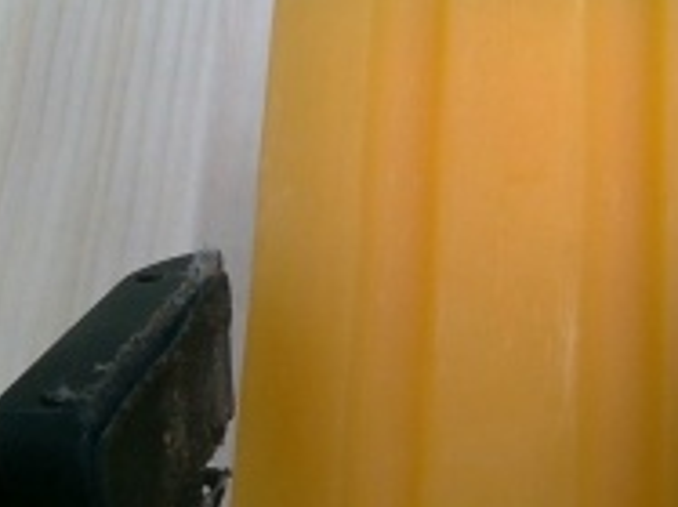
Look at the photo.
From the camera, how far is the orange block at pixel x=505, y=306? about 10.2cm
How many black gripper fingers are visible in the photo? There is one black gripper finger visible.
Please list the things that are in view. In view are a worn black gripper finger, a ridged yellow-orange object, and a pale, streaked surface.
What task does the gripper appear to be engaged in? Possibly approaching or handling a yellow-orange object.
Which is closer: pixel x=154, y=233, pixel x=411, y=59? pixel x=411, y=59
Can you tell how far pixel x=106, y=429 is from the camera? about 6.9cm
